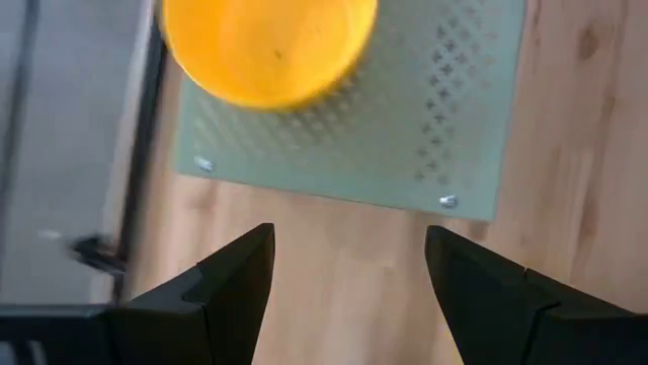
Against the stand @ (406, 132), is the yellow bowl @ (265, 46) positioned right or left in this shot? left
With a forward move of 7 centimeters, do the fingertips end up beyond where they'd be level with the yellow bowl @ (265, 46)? Nope
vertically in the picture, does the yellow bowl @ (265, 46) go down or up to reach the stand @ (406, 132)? down
